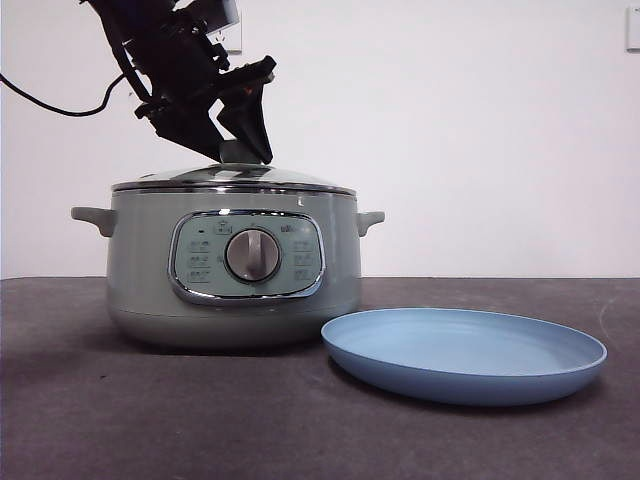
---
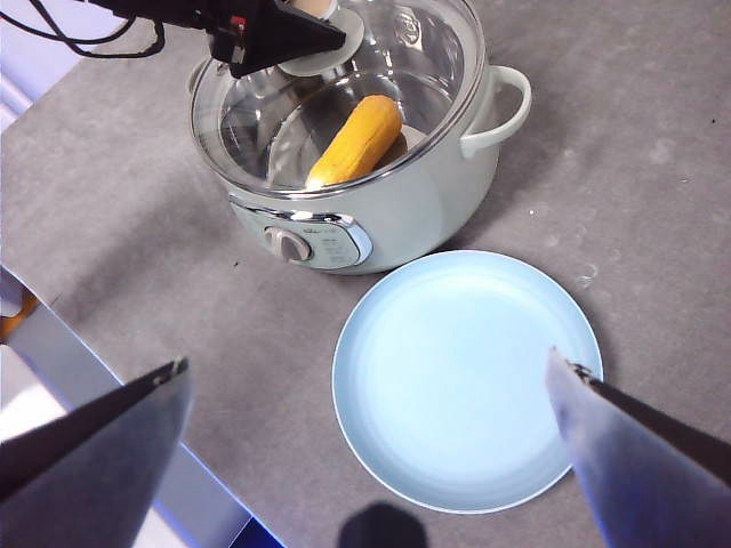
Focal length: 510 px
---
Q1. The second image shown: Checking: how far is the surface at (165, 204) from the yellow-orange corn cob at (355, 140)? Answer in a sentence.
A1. Taking depth into account, the surface at (165, 204) and the yellow-orange corn cob at (355, 140) are 10.4 inches apart.

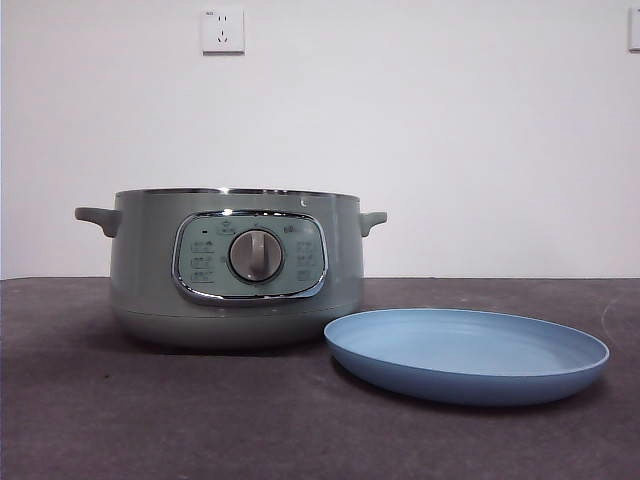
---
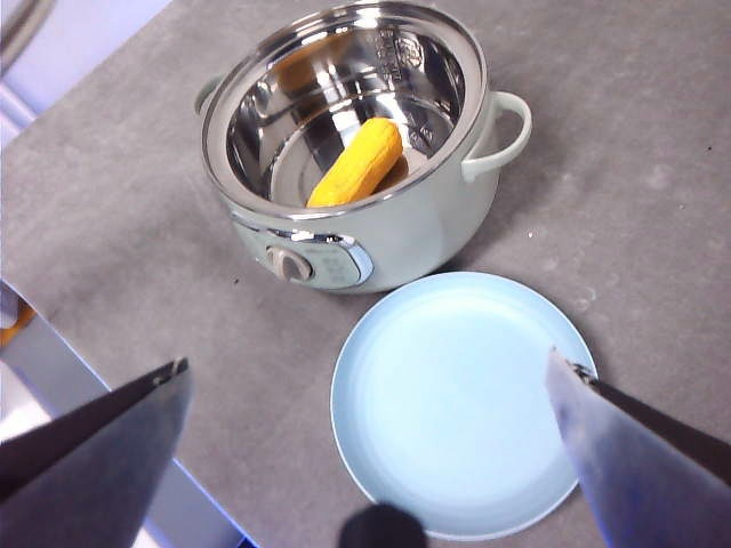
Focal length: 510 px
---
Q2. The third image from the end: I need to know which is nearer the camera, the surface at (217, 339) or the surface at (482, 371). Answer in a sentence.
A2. Of the surface at (217, 339) and the surface at (482, 371), the shallower in depth is the surface at (482, 371).

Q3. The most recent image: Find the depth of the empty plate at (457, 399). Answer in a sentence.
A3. The estimated depth of the empty plate at (457, 399) from the camera is 15.8 inches.

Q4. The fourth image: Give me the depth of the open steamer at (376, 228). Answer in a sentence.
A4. Measured from the camera, the open steamer at (376, 228) is 14.6 inches away.

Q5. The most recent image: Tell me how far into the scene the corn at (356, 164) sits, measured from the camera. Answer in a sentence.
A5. The estimated depth of the corn at (356, 164) from the camera is 17.4 inches.

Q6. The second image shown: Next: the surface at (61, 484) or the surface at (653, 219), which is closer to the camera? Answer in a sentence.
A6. Looking at the surface at (61, 484) and the surface at (653, 219), what sits nearer the lens is the surface at (61, 484).

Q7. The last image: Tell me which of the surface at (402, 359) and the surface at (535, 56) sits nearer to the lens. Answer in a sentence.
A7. Between the surface at (402, 359) and the surface at (535, 56), the one more in the foreground is the surface at (402, 359).

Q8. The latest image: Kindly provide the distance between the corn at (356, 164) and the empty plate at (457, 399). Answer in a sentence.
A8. Measured in 3D, the distance from the corn at (356, 164) to the empty plate at (457, 399) is 8.3 inches.

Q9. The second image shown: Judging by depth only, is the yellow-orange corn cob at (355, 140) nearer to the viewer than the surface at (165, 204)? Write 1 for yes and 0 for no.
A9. 1

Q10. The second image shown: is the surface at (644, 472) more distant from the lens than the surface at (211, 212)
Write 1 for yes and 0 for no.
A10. 0

